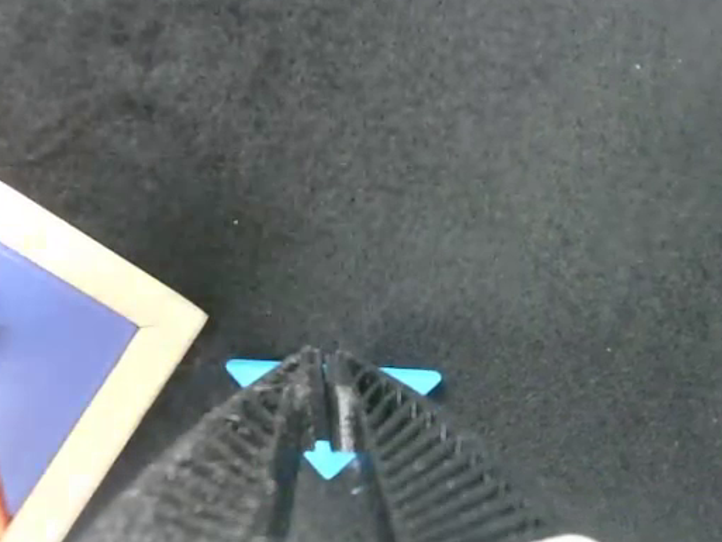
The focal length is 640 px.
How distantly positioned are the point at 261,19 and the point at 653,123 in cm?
9.6

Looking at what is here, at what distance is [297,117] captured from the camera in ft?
0.491

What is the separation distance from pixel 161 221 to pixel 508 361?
8.8 centimetres

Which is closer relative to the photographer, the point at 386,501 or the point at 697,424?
the point at 386,501

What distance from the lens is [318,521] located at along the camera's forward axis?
0.487 feet

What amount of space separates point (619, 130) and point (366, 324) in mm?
77

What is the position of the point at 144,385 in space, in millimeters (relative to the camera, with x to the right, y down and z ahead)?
(-49, 26, 147)

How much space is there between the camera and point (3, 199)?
143 mm

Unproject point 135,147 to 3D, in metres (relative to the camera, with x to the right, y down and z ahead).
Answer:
(-0.051, -0.028, 0.148)

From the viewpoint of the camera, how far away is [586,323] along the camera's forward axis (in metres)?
0.153

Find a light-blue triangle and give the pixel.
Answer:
(411, 377)

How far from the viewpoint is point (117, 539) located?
0.084 meters

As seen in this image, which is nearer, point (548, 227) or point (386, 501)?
point (386, 501)

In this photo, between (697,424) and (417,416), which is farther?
(697,424)

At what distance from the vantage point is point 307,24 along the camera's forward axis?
0.492 feet

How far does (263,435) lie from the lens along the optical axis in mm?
104

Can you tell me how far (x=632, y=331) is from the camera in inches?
6.05

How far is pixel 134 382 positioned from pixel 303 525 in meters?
0.051
